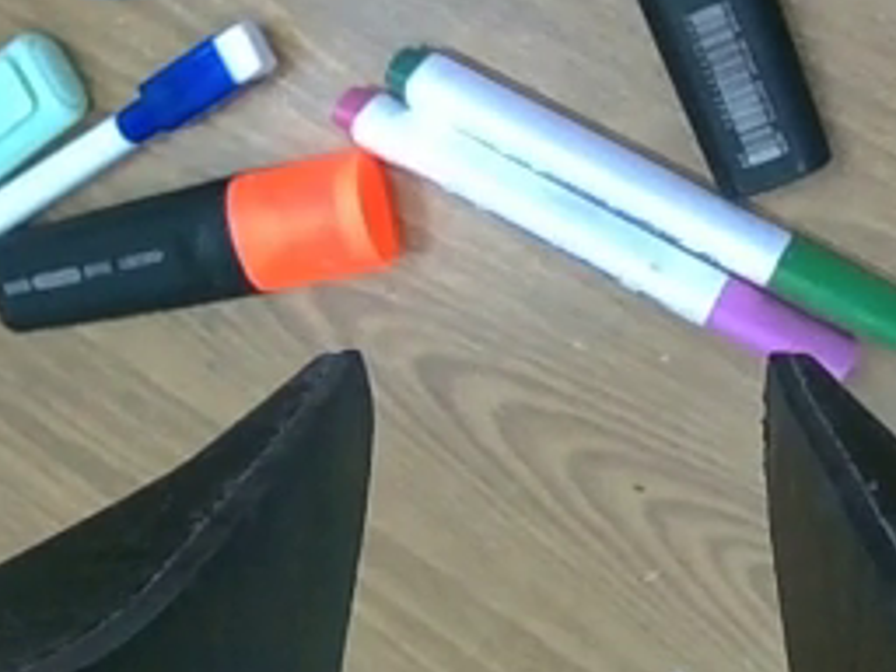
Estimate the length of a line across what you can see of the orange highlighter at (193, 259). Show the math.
Physical size ≈ 2.6 cm
Edge pixels: (178, 191), (203, 303)
Apparent size = √((203 - 178)² + (303 - 191)²) = 115 px
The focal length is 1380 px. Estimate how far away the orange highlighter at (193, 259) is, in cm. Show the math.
Distance from the camera = focal length · physical size / apparent size = 1380 · 2.6 / 115 = 31.2 cm
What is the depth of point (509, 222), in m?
0.295
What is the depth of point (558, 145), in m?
0.288
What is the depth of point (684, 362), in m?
0.298
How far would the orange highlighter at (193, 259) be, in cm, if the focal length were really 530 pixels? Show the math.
Distance from the camera = focal length · physical size / apparent size = 530 · 2.6 / 115 = 12.0 cm
